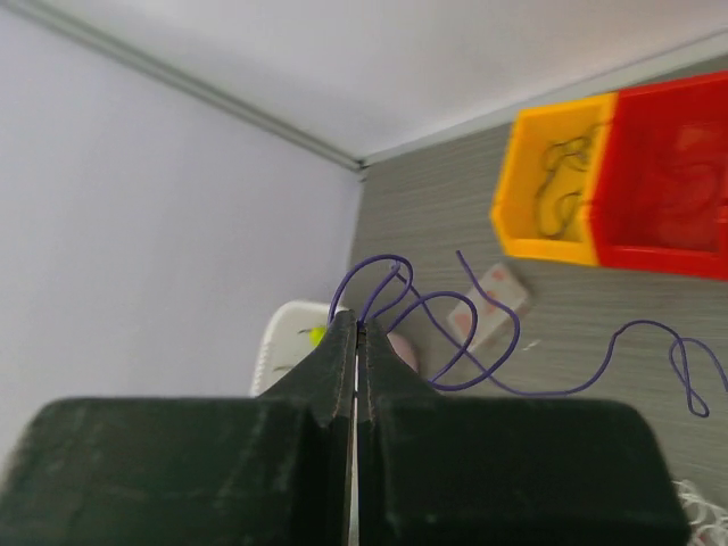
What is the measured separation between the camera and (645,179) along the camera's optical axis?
49.5cm

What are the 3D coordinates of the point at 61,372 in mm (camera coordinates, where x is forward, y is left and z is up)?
(666, 459, -151)

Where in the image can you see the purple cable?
(478, 364)

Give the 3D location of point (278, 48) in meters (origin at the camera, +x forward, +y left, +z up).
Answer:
(0.656, 0.130, 0.333)

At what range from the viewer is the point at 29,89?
641 mm

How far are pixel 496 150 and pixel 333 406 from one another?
0.67 metres

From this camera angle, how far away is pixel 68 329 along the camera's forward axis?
67.1cm

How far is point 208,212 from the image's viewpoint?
802mm

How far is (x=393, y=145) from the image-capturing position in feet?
2.96

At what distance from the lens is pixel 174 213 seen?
30.17 inches

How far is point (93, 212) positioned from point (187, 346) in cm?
26.6

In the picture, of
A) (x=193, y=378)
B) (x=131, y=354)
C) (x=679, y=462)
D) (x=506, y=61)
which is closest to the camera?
(x=679, y=462)

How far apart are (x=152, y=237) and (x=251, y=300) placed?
210 millimetres

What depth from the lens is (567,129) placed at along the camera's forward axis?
54.4 cm

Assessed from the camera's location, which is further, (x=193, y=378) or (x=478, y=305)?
(x=193, y=378)

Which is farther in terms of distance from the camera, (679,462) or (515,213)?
(515,213)

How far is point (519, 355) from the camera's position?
56.7 cm

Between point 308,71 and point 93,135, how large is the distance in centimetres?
35.2
